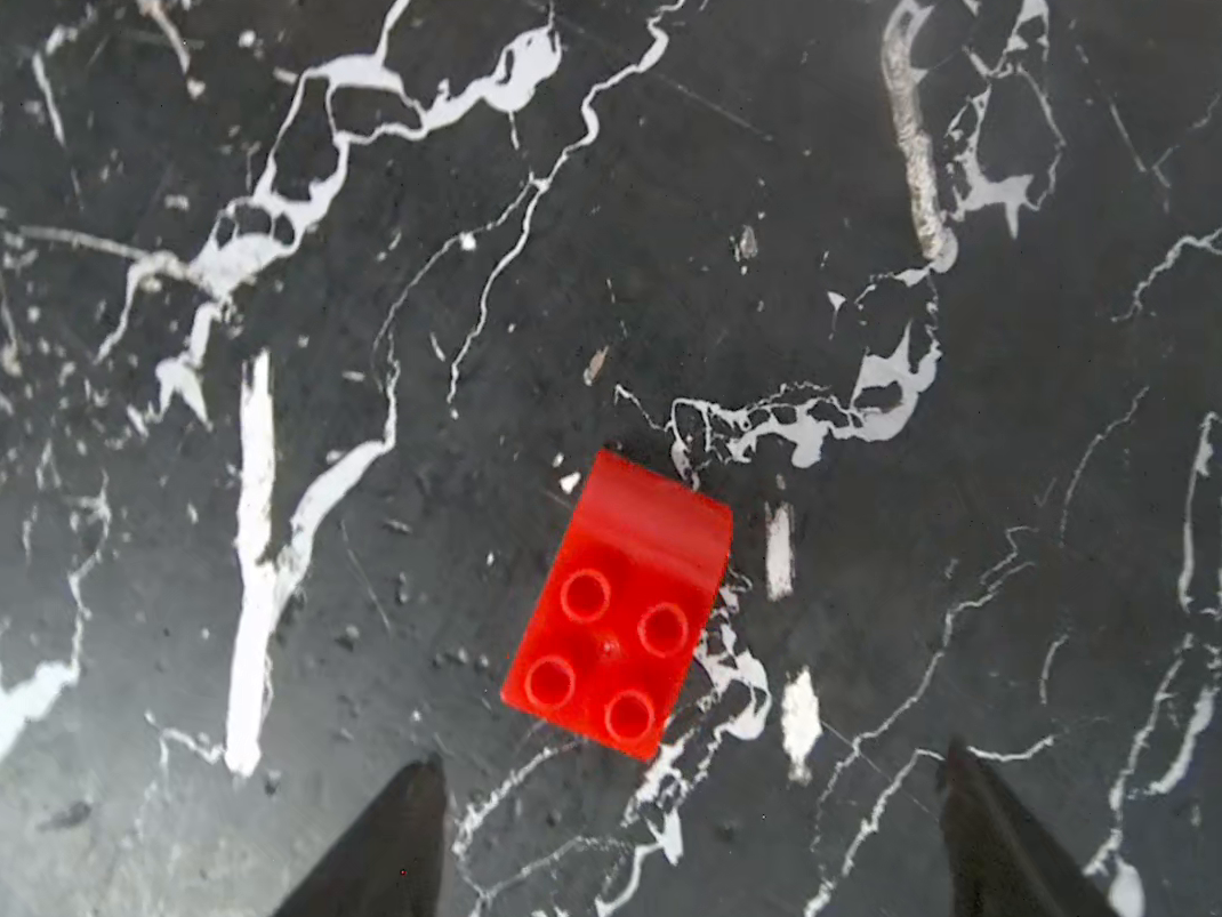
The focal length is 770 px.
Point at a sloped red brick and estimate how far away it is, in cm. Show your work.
Location: (618, 622)
Edge pixels: (548, 575), (702, 637)
Span in the image = sqrt((702 - 548)**2 + (637 - 575)**2) = 166 px
Physical span ~ 3.1 cm
Distance from the camera = focal length * physical span / span in the image = 770 * 3.1 / 166 = 14.4 cm
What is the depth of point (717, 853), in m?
0.169
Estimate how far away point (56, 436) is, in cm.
15.7
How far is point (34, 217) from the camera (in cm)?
15.9
